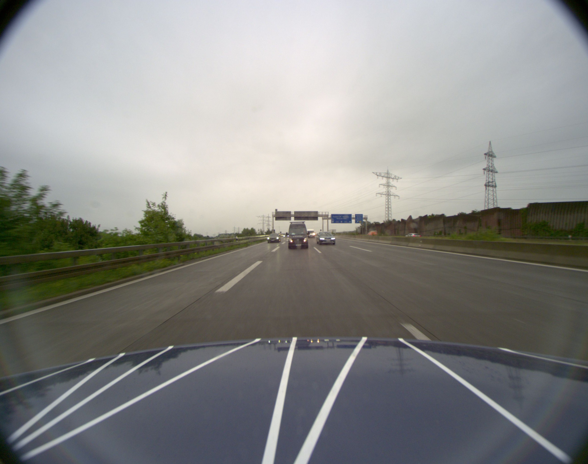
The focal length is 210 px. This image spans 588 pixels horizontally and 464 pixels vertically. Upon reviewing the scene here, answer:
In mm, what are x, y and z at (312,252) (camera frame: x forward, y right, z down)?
(16448, 1350, 1481)

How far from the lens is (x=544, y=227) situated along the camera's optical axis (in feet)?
86.0

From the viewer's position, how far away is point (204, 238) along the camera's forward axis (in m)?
38.8

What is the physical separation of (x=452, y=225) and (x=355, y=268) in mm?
44413

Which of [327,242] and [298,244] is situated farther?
[327,242]

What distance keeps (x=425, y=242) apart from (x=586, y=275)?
988cm

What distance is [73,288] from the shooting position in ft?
19.3

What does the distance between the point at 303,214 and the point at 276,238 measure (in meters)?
45.0

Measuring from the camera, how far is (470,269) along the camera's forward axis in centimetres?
854

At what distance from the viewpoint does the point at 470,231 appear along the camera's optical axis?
37.7 m

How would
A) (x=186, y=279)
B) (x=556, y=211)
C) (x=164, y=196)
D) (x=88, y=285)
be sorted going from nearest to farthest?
(x=88, y=285) → (x=186, y=279) → (x=164, y=196) → (x=556, y=211)

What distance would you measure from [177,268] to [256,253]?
7.52 m

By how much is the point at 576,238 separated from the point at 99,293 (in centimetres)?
3975

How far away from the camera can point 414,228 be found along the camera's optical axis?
55331 mm

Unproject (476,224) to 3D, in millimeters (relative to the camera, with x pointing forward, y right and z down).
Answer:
(36252, 31933, -1683)

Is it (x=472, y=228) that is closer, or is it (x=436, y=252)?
(x=436, y=252)

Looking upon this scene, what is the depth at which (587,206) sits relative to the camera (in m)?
22.5

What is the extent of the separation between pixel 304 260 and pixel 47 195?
12993 millimetres

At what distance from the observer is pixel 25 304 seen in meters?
4.84

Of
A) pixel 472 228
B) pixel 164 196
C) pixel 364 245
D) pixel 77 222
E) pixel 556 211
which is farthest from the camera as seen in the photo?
pixel 77 222

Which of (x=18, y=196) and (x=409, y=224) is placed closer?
(x=18, y=196)

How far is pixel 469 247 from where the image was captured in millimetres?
12436

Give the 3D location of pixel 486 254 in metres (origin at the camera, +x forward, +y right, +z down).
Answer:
(11.21, 10.39, 1.09)
